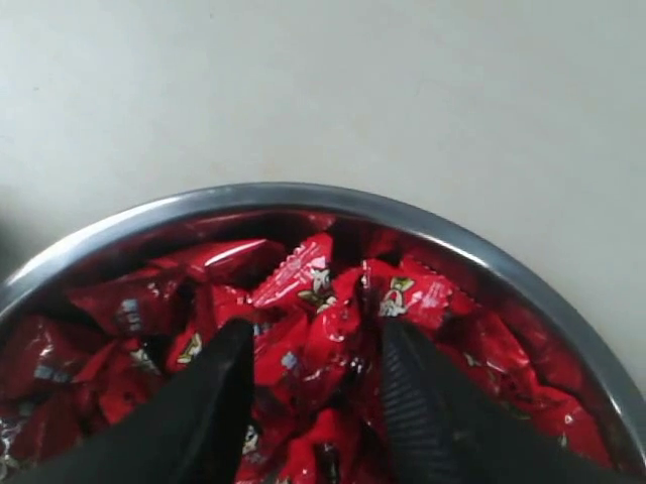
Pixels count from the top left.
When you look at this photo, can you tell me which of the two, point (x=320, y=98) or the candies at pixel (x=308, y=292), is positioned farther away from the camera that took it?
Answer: point (x=320, y=98)
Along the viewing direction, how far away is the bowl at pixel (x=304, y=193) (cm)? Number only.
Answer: 14.5
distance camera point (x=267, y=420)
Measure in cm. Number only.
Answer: 15.5
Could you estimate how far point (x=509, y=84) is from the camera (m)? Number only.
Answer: 0.185
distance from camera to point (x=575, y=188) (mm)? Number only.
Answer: 182
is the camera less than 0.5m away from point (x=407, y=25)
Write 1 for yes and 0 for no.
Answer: 1
